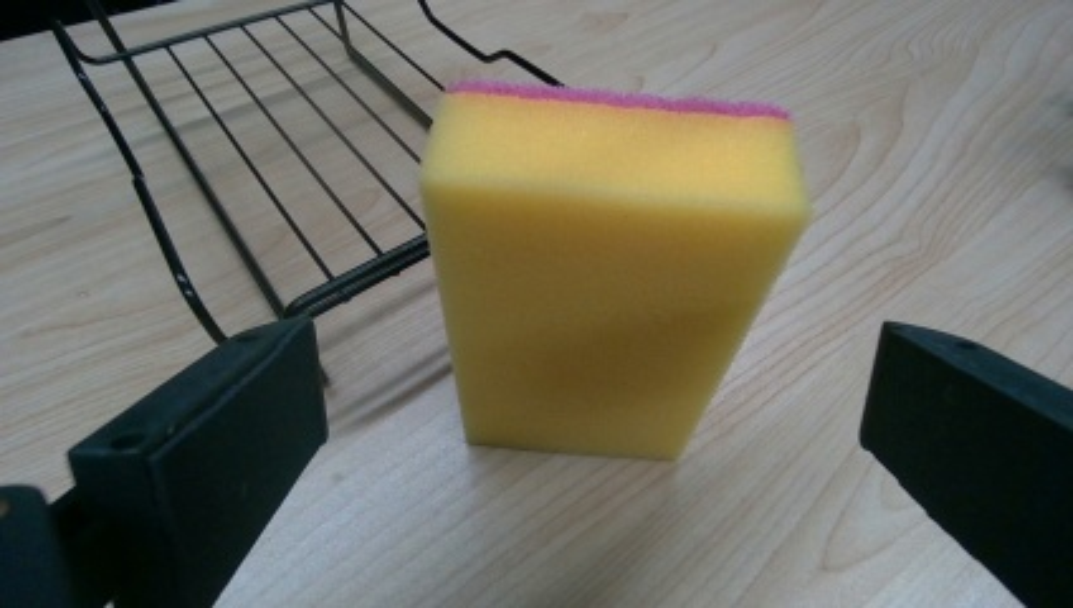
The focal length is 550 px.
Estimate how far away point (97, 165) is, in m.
0.254
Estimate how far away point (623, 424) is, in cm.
16.1
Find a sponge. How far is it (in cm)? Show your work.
Position in the image: (608, 267)
Opposite edges: (434, 260), (769, 286)
Size in pixels = sqrt((769 - 434)**2 + (286 - 260)**2) = 336 px
Real size ~ 6.7 cm
Depth = focal length * real size / size in pixels = 550 * 6.7 / 336 = 11.0 cm
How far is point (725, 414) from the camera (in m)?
0.190
